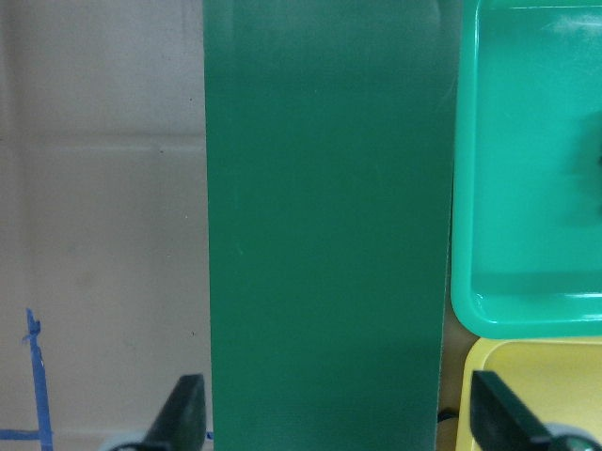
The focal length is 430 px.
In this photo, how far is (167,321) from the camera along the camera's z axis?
35.1 cm

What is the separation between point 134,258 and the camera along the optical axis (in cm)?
34.3

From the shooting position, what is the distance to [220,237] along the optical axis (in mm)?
265

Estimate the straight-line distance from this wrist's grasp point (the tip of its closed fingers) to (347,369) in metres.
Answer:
0.129

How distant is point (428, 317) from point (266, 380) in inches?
4.40

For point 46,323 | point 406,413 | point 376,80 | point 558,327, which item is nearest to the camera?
point 376,80

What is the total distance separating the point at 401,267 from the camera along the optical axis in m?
0.271

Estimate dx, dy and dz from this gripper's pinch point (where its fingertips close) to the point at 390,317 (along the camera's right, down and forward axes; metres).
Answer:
(0.043, 0.000, 0.117)

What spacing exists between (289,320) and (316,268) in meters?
0.038

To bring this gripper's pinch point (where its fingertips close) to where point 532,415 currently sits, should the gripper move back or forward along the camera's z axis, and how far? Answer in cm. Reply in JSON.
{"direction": "back", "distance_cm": 4.4}

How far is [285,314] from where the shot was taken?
0.275 metres

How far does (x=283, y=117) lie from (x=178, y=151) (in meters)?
0.113

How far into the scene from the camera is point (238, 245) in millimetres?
267

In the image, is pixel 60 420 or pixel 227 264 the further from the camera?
pixel 60 420

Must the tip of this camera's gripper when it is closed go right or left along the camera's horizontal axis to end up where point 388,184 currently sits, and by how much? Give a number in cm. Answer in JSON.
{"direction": "right", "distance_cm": 3.9}

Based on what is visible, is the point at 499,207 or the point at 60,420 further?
the point at 60,420

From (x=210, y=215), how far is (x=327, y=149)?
8.1 cm

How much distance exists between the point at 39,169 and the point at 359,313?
26.4 centimetres

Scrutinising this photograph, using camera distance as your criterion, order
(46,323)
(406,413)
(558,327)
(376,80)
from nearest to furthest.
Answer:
(376,80)
(406,413)
(558,327)
(46,323)

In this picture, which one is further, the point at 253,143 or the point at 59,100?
the point at 59,100

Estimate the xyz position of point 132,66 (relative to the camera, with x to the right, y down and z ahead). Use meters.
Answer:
(-0.128, -0.115, 0.319)

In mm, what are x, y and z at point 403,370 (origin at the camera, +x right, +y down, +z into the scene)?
(63, 96, 283)

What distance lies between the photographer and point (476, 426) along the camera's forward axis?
0.142 metres

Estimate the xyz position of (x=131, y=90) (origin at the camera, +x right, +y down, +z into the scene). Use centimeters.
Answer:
(-13.0, -9.8, 32.2)

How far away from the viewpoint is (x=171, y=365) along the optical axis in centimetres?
35.8

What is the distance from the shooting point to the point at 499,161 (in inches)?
12.94

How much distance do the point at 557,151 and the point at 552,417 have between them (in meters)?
0.222
